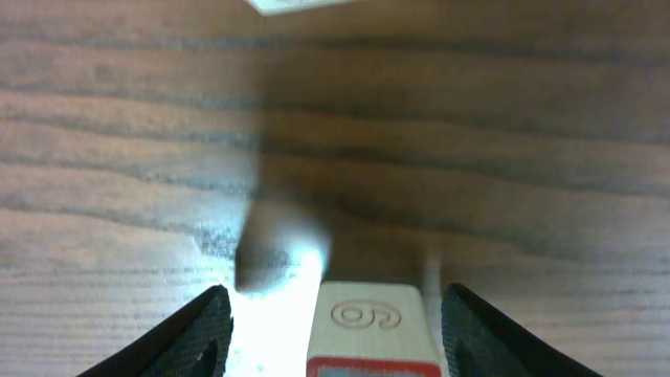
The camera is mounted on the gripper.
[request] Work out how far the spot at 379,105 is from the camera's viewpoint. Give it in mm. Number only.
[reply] 88
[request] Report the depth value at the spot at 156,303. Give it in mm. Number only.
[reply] 109
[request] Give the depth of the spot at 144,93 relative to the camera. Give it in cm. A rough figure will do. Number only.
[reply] 9
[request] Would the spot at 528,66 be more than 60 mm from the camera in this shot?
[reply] Yes
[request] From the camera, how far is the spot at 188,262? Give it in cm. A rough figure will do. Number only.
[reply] 10
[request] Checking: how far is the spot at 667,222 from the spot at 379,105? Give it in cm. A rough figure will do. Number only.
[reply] 8
